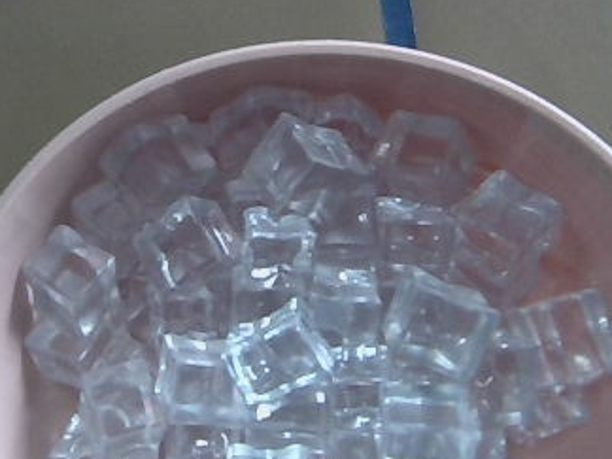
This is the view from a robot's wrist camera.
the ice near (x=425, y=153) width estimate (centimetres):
3.0
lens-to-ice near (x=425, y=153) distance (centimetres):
25.4
